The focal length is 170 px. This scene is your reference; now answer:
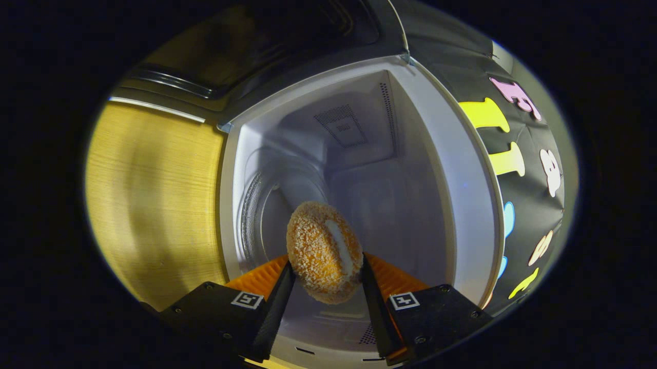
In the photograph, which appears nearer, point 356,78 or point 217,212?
point 356,78

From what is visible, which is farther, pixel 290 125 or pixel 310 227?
pixel 290 125

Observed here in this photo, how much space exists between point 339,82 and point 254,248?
0.202 meters

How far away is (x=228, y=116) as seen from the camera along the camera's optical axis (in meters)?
0.149

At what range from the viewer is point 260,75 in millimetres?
107

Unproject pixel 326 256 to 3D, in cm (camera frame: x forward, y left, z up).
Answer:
(10.5, 0.2, -5.4)

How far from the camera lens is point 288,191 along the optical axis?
0.219 m

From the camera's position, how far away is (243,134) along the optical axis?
0.161m

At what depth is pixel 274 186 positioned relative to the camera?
0.646 ft

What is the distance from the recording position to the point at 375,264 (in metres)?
0.112

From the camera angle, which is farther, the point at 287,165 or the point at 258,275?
the point at 287,165

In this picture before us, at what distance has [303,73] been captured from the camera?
0.115 m

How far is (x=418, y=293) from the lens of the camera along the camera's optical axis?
0.203 ft

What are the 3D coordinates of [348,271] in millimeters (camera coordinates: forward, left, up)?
(102, -14, -67)

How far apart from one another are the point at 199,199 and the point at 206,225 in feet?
0.108

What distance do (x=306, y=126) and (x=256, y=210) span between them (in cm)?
12.9

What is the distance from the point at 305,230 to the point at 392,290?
0.076 m

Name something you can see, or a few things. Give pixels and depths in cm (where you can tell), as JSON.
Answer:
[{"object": "microwave oven", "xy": [461, 205]}, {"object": "crumb-coated bun", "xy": [322, 250], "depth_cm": 10.7}, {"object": "round turntable", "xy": [256, 220], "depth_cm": 16.1}]
